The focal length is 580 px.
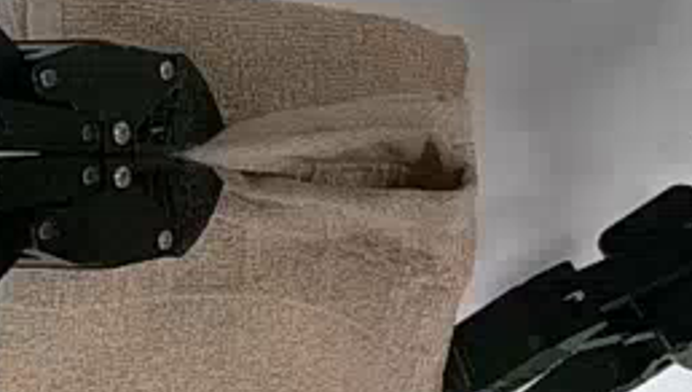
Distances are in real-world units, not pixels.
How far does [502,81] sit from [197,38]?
5.55 inches

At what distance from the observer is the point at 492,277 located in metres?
0.317

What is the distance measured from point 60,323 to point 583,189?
0.842ft

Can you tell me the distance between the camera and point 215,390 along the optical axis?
26.7cm

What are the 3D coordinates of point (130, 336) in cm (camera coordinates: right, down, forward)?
(-8.7, 5.7, 25.7)

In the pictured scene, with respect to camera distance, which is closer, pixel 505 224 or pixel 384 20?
pixel 384 20

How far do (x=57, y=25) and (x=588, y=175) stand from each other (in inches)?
10.17

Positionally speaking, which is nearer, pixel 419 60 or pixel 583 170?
pixel 419 60

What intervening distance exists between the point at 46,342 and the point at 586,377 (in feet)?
0.840

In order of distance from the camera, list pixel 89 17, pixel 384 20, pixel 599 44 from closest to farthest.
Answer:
pixel 89 17 → pixel 384 20 → pixel 599 44

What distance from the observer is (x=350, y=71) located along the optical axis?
0.810 feet

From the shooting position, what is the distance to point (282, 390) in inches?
10.52

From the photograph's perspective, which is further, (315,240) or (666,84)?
(666,84)

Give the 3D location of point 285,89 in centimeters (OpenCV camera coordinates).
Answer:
(-2.4, -4.4, 24.3)

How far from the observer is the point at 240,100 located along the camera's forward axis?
241 mm

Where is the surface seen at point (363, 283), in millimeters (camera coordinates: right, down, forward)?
(8, 36, 250)

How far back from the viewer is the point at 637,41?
0.934 ft

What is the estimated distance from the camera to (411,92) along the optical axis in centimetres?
25.1

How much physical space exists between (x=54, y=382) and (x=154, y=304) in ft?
0.165

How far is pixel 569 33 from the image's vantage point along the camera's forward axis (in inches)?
10.78

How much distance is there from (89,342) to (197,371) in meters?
0.044

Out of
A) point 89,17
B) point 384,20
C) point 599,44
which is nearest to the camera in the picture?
point 89,17

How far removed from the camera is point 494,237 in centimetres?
30.7
